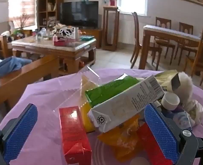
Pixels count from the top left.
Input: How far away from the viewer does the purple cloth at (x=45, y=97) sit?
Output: roughly 31.1 cm
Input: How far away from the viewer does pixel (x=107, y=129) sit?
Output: roughly 16.4 cm
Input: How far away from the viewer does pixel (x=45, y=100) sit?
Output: roughly 30.5 cm
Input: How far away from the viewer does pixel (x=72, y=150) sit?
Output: roughly 14.0 cm
